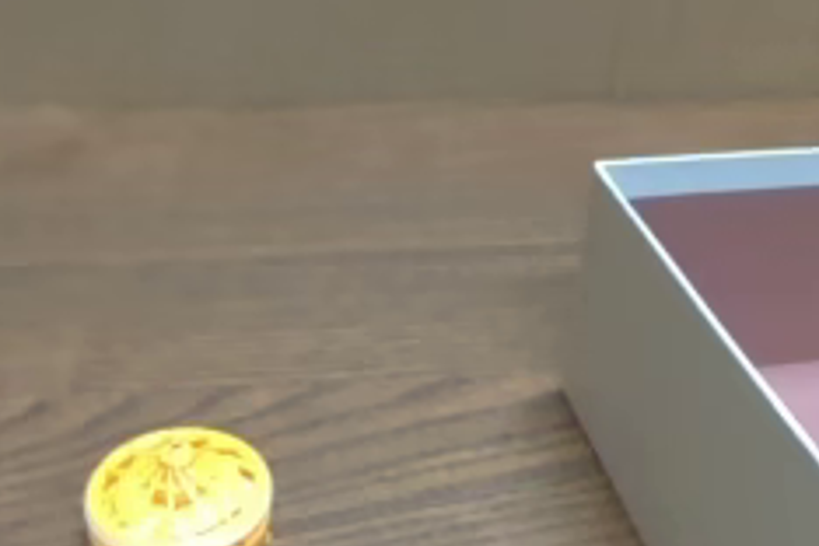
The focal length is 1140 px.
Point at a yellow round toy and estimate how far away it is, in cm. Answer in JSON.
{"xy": [183, 484], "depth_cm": 31.9}
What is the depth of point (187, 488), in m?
0.318
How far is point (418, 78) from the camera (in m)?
0.621
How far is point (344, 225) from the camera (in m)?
0.502
